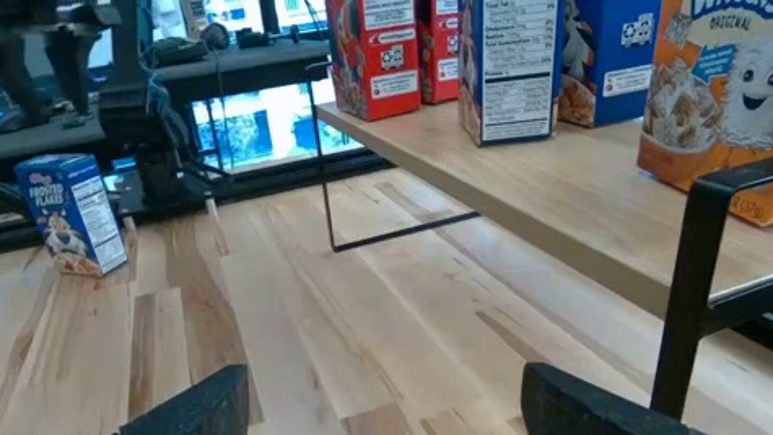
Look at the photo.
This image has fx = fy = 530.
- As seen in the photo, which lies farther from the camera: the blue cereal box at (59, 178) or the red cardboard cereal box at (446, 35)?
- The blue cereal box.
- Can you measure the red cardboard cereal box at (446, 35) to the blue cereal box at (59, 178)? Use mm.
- 385 mm.
